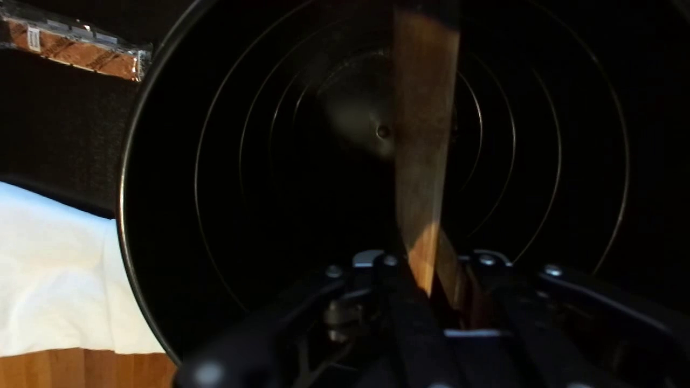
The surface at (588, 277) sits 12 centimetres from the camera.
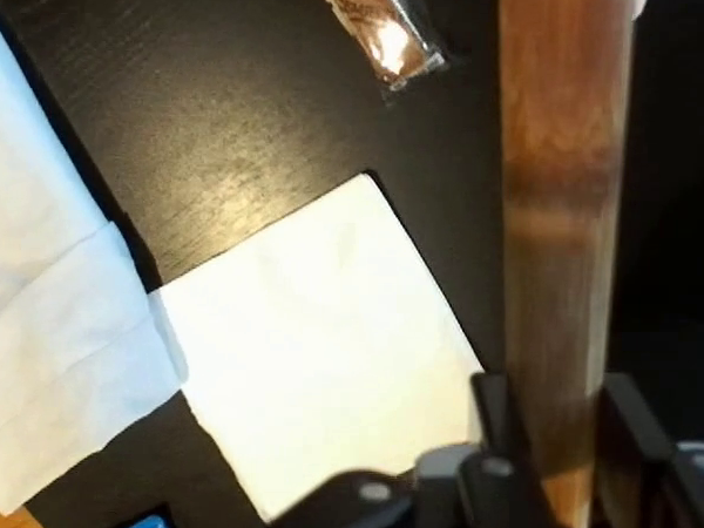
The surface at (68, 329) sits 47 centimetres from the camera.
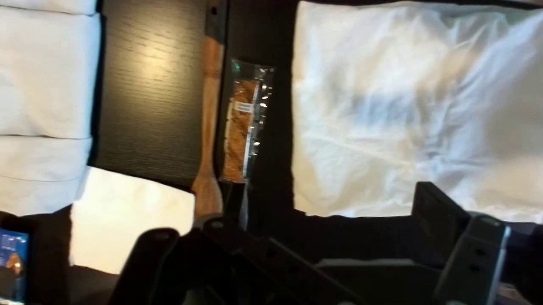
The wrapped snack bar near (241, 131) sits 38 centimetres from the camera.
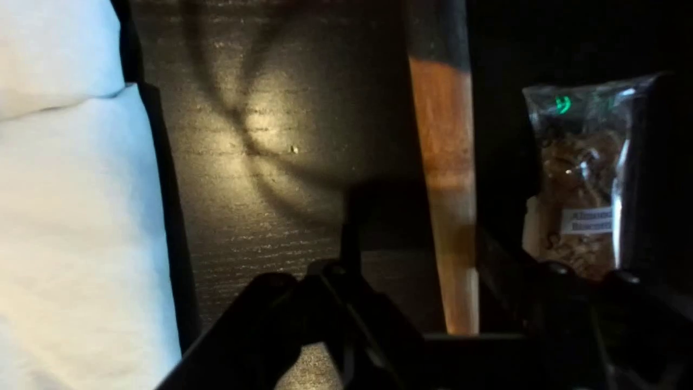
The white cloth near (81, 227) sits 16 centimetres from the camera.
